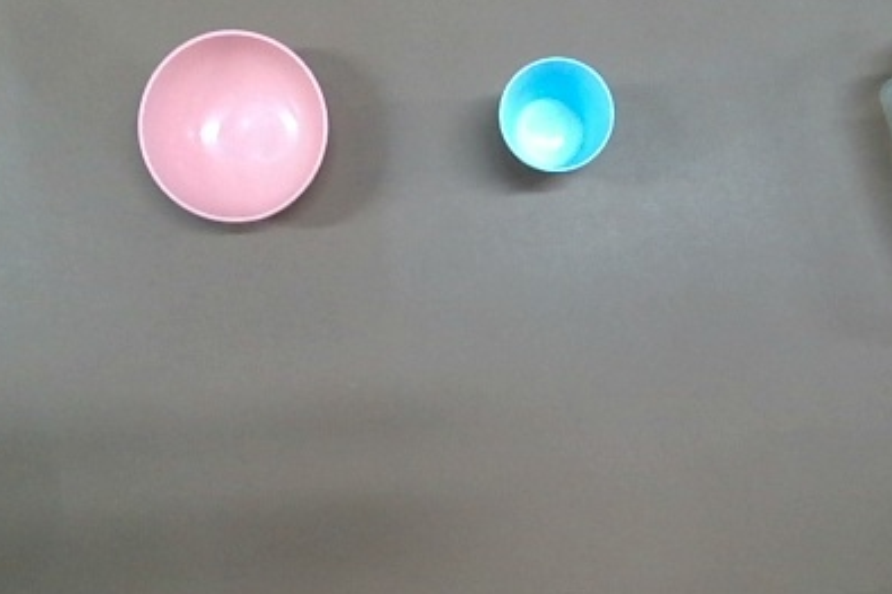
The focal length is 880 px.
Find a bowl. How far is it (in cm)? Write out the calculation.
Location: (233, 107)
Endpoints: (232, 30), (232, 222)
Size in the image = 222 - 30 = 192 px
True size ≈ 13.8 cm
Depth = focal length * true size / size in the image = 880 * 13.8 / 192 = 63.2 cm
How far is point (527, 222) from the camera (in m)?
0.67
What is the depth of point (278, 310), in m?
0.68
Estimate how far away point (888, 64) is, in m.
0.66
